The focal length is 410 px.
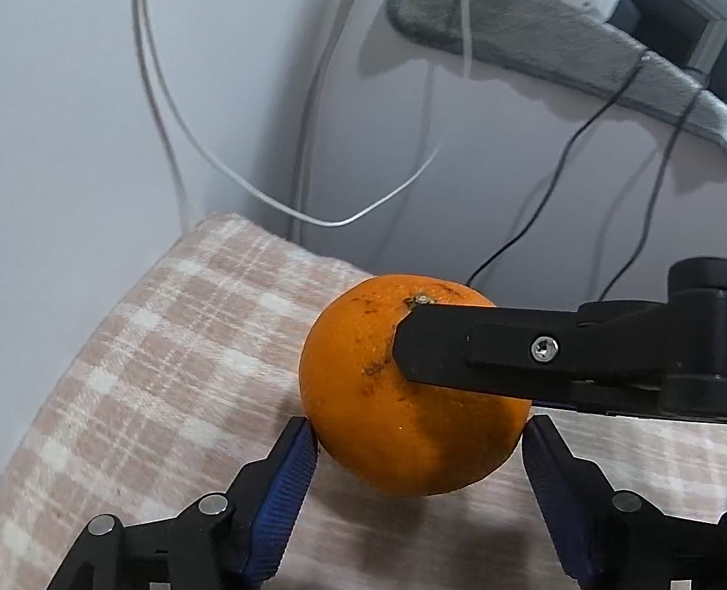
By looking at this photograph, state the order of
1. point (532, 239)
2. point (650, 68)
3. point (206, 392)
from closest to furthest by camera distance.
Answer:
point (206, 392) → point (650, 68) → point (532, 239)

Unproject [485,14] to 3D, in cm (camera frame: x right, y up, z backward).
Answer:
(8.6, 22.1, -25.4)

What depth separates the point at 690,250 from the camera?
0.33 m

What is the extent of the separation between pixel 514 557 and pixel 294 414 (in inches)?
4.23

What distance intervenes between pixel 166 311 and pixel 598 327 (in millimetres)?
179

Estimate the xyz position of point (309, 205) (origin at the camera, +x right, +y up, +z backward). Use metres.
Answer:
(-0.058, 0.093, -0.417)

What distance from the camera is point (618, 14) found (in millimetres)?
244

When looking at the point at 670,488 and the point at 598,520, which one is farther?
the point at 670,488

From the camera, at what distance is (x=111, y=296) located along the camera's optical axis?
168 mm

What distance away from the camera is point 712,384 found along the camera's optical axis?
3.2 cm

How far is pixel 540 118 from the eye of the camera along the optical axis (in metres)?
0.30

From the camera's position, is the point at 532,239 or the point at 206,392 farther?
the point at 532,239

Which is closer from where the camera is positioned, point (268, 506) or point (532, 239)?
point (268, 506)

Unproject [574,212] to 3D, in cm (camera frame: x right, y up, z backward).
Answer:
(19.9, 8.2, -34.8)

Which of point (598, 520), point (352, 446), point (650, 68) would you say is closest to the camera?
point (598, 520)

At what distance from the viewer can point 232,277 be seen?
20.4 centimetres

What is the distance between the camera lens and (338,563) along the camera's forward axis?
119 mm

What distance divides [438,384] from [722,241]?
16.84 inches

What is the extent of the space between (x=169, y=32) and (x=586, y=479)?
0.21 metres

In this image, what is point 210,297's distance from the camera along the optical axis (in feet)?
0.63

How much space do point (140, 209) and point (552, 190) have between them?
333 mm

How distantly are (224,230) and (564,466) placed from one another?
21.0cm

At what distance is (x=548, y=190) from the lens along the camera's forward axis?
1.124ft
